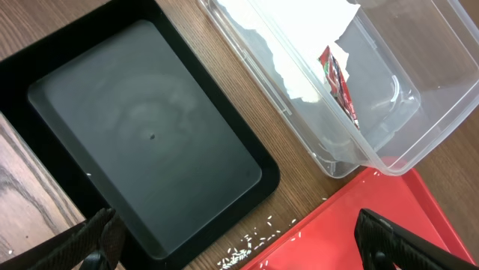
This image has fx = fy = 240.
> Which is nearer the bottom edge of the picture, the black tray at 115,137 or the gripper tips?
The gripper tips
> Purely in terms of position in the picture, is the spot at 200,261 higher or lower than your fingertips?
Lower
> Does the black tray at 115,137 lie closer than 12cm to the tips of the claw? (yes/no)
No
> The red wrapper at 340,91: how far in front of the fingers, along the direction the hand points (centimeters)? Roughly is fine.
20cm
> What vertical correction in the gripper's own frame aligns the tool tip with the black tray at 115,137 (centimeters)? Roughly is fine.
Down: 5cm
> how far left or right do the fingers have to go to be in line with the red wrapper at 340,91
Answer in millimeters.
Right: 112mm
